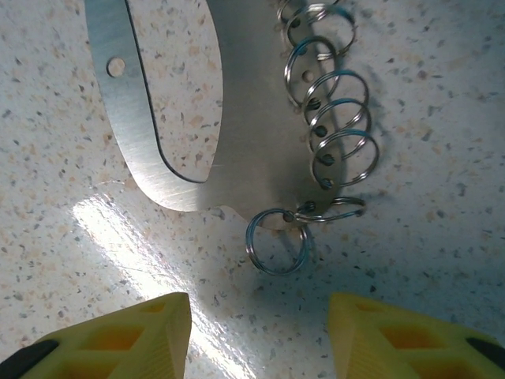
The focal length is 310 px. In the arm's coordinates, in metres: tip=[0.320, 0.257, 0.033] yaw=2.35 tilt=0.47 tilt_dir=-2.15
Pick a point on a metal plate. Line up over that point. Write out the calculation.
Metal plate: at (260, 173)
Where the gripper would land: (264, 285)
Offset right in the image: about -0.001 m
Offset up in the image: about 0.042 m
Image right, in the arm's axes = (cos(yaw), sin(yaw)) = (cos(2.35), sin(2.35)) = (-0.703, 0.711)
Image up, in the arm's axes = (-sin(yaw), cos(yaw)) = (-0.711, -0.703)
Move = offset right * image right + offset up * image up = -0.001 * (-0.703, 0.711) + 0.042 * (-0.711, -0.703) = (-0.029, -0.030) m
Goal = tip + move = (0.320, 0.257) + (-0.029, -0.030) = (0.291, 0.227) m
Distance to move = sqrt((-0.029)^2 + (-0.030)^2) = 0.042 m
Lined up to begin with (within 0.02 m)? 0.042 >= 0.02, so no
